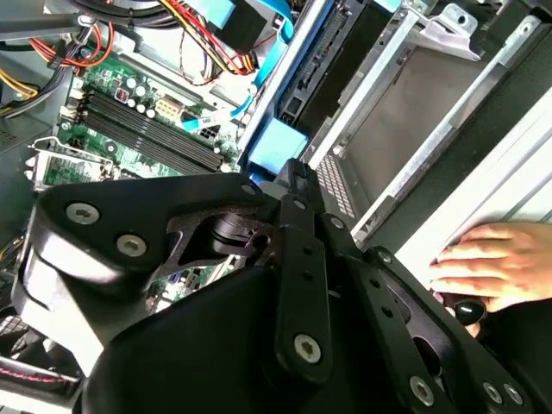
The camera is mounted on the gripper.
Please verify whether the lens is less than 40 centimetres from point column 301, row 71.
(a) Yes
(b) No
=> (a) Yes
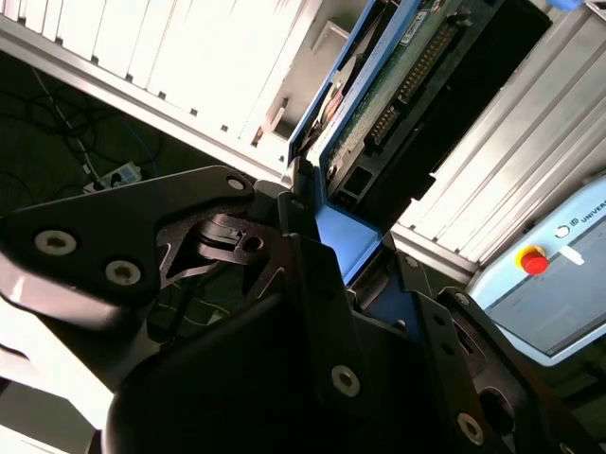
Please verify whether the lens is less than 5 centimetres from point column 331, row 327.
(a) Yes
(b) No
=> (b) No
